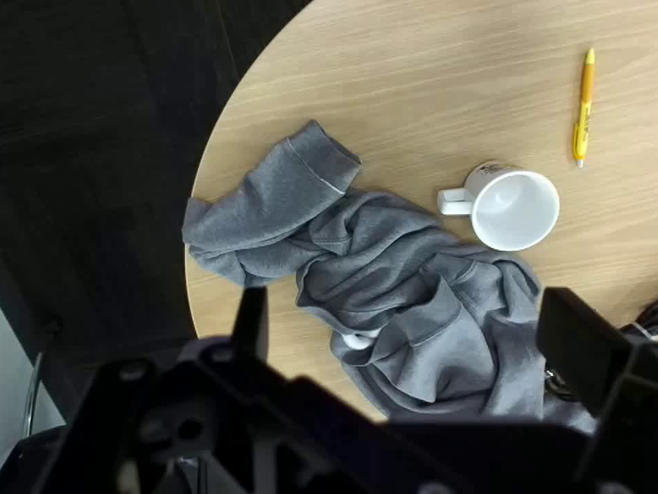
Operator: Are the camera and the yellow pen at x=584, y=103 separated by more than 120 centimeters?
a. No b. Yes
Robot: a
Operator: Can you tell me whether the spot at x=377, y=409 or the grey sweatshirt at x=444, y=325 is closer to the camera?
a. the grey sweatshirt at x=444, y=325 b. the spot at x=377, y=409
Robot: a
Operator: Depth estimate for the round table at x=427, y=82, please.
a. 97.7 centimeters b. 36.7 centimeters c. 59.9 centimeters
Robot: c
